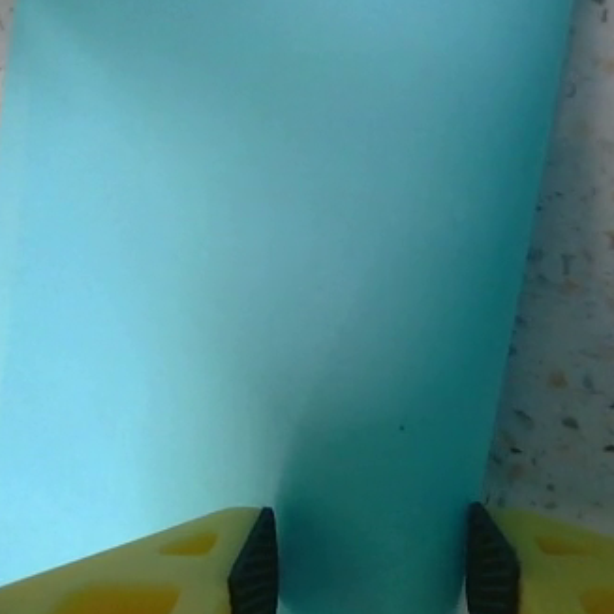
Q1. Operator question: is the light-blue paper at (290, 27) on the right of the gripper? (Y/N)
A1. N

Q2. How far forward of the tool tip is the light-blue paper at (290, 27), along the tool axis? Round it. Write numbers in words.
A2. Three centimetres

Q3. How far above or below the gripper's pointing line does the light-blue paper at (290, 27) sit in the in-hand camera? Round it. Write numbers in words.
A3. Up by six centimetres

